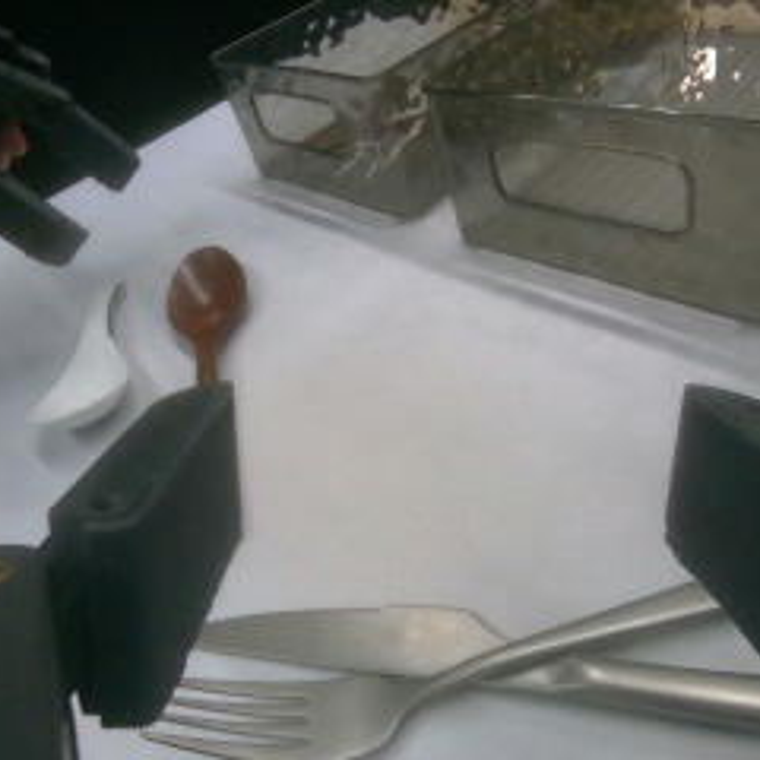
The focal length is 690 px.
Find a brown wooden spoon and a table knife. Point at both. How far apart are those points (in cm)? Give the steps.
Brown wooden spoon: pixel (204, 302), depth ≈ 32.2 cm
Table knife: pixel (356, 634), depth ≈ 19.4 cm
Gap across the image ≈ 13.3 cm
Depth gap = 32.2 - 19.4 = 12.8 cm
Distance = √(gap across the image² + depth gap²) = √(13.3² + 12.8²) = 18.5 cm
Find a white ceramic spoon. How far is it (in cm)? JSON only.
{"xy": [93, 372], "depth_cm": 31.8}
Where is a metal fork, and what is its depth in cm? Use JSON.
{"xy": [419, 685], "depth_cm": 17.7}
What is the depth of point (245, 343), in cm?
31.7
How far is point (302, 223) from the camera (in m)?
0.389
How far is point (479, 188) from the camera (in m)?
0.296
